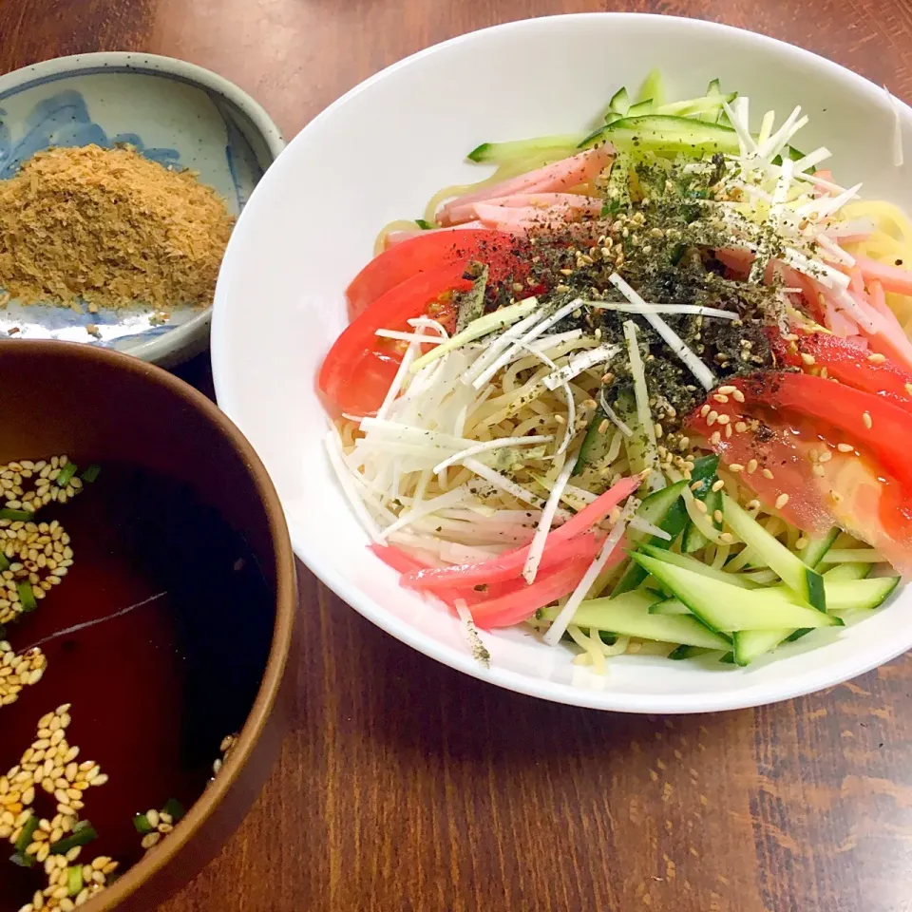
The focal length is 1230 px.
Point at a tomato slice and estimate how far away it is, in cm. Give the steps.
Pixel: (438, 256)
Edges: (349, 285), (525, 241)
Apparent size = sqrt((525 - 349)**2 + (285 - 241)**2) = 181 px
Physical size ~ 5.5 cm
Depth = focal length * physical size / apparent size = 1230 * 5.5 / 181 = 37.4 cm
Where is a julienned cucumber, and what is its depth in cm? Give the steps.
Pixel: (731, 601)
Edges: (633, 558), (840, 624)
Apparent size = sqrt((840 - 633)**2 + (624 - 558)**2) = 217 px
Physical size ~ 5.7 cm
Depth = focal length * physical size / apparent size = 1230 * 5.7 / 217 = 32.3 cm
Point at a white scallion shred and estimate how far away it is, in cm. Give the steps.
Pixel: (643, 404)
Edges: (628, 320), (656, 489)
Apparent size = sqrt((656 - 628)**2 + (489 - 320)**2) = 171 px
Physical size ~ 4.6 cm
Depth = focal length * physical size / apparent size = 1230 * 4.6 / 171 = 33.1 cm
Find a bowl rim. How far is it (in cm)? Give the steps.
Pixel: (425, 638)
Edges: (458, 35), (591, 705)
Apparent size = sqrt((591 - 458)**2 + (705 - 35)**2) = 683 px
Physical size ~ 17.5 cm
Depth = focal length * physical size / apparent size = 1230 * 17.5 / 683 = 31.5 cm
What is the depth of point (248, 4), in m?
0.490
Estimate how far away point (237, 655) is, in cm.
30.3
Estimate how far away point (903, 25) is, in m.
0.462
